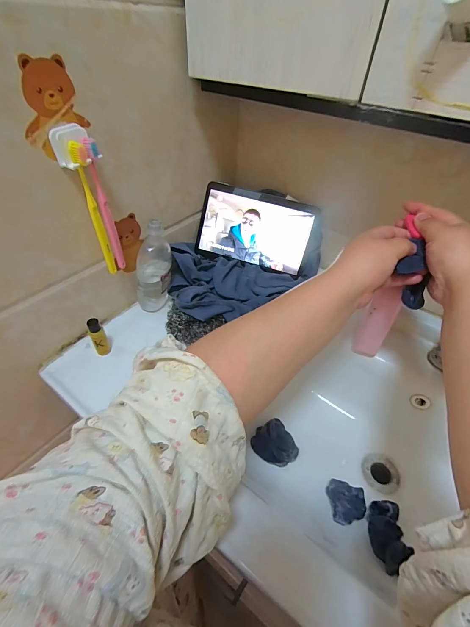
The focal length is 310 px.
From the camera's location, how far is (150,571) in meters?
0.20

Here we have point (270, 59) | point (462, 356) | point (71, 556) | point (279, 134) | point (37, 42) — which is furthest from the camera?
point (279, 134)

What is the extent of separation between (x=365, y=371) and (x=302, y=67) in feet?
1.51

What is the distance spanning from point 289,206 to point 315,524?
1.755 feet

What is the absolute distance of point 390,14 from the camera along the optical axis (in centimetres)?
30.6

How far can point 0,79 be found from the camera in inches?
11.76

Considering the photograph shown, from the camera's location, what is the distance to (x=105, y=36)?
1.143 ft

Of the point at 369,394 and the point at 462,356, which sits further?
the point at 369,394

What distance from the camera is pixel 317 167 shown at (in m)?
0.54

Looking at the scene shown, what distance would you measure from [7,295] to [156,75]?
35.4 centimetres

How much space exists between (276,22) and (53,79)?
25.8cm

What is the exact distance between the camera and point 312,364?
0.58 meters

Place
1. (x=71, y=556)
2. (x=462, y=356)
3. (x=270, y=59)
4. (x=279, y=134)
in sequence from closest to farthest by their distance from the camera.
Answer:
(x=71, y=556)
(x=462, y=356)
(x=270, y=59)
(x=279, y=134)

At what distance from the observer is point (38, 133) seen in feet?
1.12

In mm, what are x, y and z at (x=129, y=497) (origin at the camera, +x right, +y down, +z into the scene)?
(-68, 119, 199)

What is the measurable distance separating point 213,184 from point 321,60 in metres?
0.28

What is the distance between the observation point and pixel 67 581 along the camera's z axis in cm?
15.6

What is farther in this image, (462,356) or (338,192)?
(338,192)

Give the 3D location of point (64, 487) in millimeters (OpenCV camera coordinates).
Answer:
(-106, 109, 192)

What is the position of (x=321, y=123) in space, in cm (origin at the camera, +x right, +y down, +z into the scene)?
(14.0, -30.9, 49.9)

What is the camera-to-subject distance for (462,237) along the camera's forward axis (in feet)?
1.07

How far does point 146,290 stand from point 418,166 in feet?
1.55

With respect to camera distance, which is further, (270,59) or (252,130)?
(252,130)
